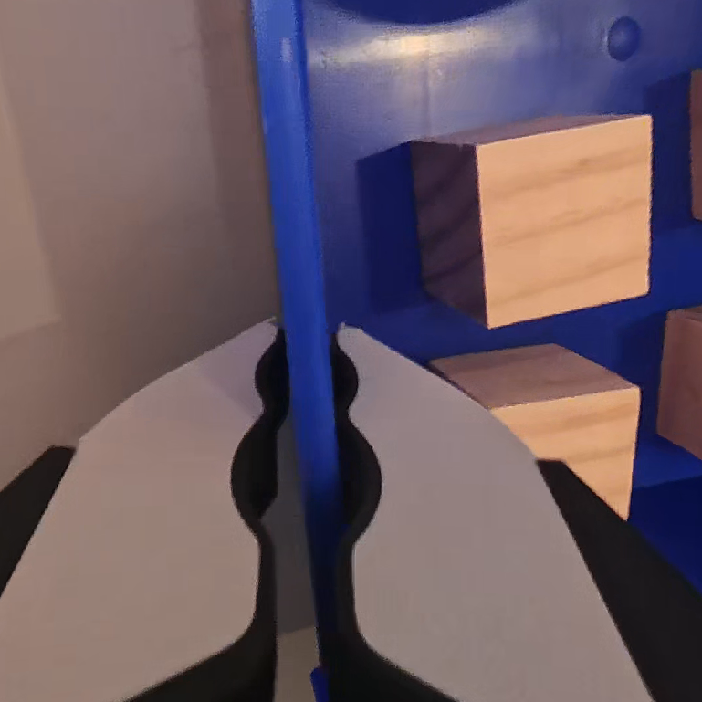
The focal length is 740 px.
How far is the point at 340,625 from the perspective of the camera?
71 mm

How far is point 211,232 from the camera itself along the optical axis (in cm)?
18.1

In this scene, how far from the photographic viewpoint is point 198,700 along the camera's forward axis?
0.211 feet

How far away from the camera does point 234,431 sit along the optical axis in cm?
9.7

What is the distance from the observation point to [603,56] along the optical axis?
0.189 meters

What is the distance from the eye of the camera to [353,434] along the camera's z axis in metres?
0.099

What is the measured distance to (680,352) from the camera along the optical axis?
0.684ft
